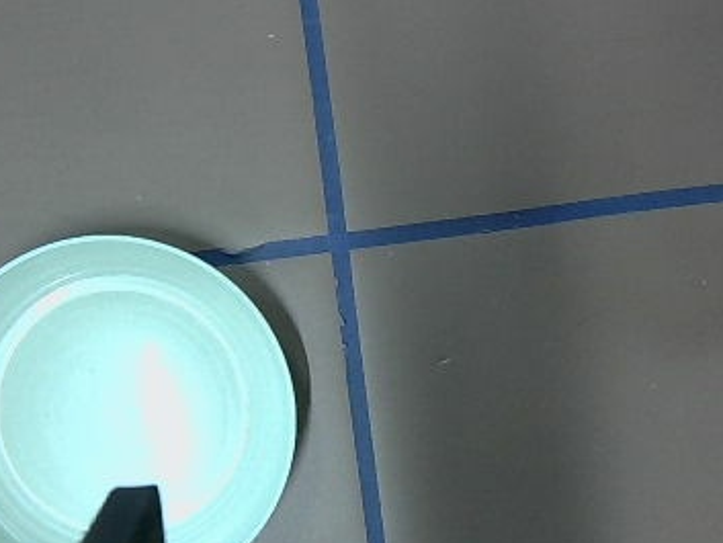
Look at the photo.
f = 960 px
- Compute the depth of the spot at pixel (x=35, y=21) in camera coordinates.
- 51.5 cm
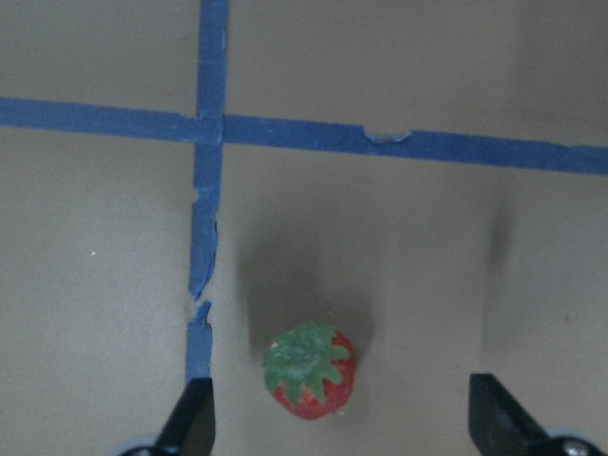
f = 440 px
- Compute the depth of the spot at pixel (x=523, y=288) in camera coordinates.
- 16.2 cm
